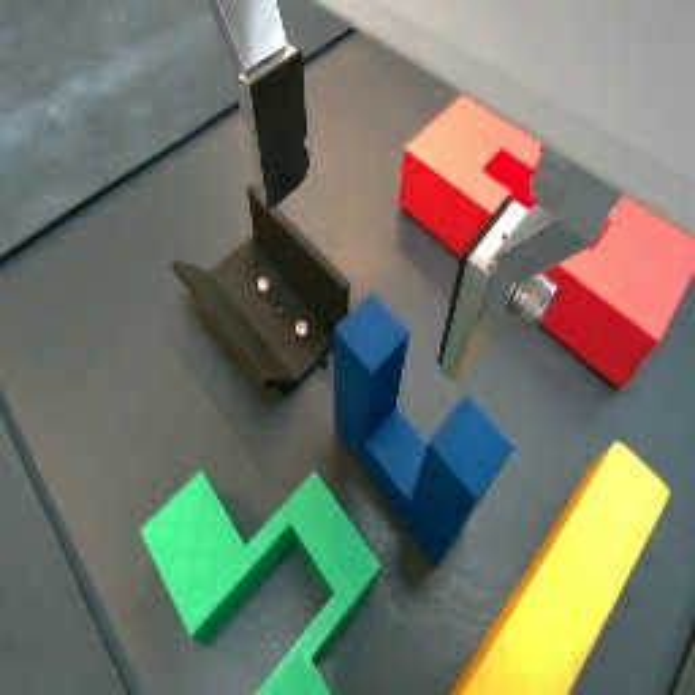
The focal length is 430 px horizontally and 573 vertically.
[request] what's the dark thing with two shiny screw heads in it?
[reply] It's a dark, trough-shaped holder with angled sides.
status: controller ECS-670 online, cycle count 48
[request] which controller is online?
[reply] ECS-670
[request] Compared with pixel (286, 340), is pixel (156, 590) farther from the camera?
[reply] No
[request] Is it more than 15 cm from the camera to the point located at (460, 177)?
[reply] Yes
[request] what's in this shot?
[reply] Gripper fingers over a dark surface with red, blue, green and yellow blocks and a dark angled holder with two screws.
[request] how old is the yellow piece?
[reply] Can't tell from the photo.
